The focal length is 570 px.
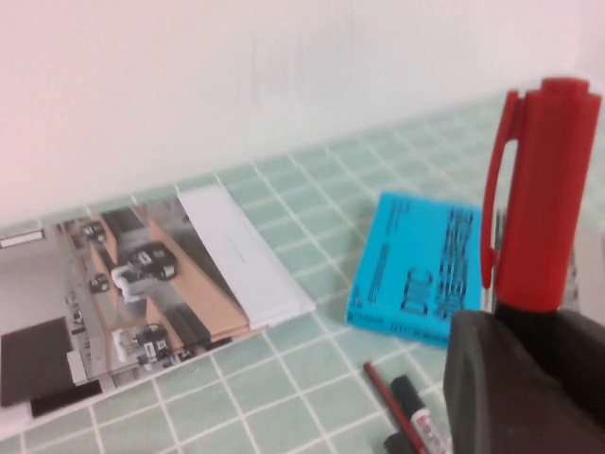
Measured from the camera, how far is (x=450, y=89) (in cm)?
77.1

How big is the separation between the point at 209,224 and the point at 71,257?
13.4 centimetres

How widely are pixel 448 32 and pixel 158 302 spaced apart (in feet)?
1.59

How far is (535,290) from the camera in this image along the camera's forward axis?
0.10 metres

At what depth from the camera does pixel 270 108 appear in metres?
0.66

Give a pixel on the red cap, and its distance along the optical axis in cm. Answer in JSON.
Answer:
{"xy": [542, 194], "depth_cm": 9.9}

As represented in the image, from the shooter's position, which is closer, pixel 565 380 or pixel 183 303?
pixel 565 380

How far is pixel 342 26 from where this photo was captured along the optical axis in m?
0.64

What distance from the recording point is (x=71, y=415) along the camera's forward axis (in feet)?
1.38

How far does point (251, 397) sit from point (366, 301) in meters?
0.13

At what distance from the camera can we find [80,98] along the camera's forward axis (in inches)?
21.90

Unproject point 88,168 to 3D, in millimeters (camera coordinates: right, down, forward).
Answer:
(-218, -68, 604)

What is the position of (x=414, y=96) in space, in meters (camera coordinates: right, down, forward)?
(0.154, -0.179, 0.752)

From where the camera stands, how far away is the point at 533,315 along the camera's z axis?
0.11 m

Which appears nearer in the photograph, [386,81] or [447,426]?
[447,426]

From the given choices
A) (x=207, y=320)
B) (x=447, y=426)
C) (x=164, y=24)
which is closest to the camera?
(x=447, y=426)

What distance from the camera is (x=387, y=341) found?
483 millimetres

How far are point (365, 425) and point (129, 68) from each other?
1.293 ft
